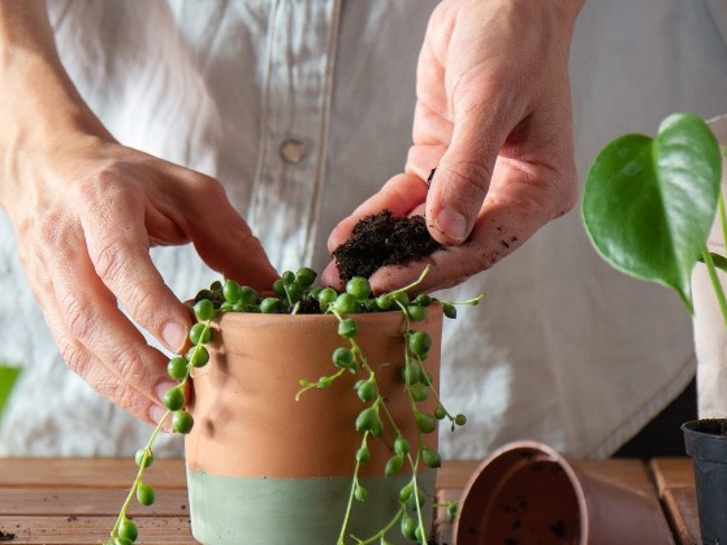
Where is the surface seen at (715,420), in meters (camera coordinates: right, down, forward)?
(0.23, 0.10, 0.79)

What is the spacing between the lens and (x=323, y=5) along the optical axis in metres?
1.20

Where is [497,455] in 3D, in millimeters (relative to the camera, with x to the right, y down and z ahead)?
(75, 103, 664)

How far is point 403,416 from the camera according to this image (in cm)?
76

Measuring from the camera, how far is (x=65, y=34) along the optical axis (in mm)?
1264

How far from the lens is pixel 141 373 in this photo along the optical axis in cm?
82

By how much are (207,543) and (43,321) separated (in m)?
0.57

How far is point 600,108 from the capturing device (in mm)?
1328

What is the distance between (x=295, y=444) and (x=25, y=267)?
1.15 ft

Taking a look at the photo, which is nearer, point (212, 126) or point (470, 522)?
point (470, 522)

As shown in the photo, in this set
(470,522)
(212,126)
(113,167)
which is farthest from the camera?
(212,126)

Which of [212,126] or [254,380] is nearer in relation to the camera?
[254,380]

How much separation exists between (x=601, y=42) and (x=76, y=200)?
71 cm

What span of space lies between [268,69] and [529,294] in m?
0.37

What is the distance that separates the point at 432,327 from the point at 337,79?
1.67 ft

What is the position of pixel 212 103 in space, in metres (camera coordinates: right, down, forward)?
(-0.16, -0.18, 1.23)

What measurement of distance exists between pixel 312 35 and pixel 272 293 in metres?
0.44

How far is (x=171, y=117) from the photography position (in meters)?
1.24

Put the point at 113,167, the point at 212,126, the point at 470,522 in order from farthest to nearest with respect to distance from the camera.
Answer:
the point at 212,126
the point at 113,167
the point at 470,522

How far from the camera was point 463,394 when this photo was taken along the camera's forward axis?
129cm

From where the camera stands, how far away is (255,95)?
4.02ft

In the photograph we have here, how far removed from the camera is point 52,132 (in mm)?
949

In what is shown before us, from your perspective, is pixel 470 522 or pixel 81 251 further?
pixel 81 251
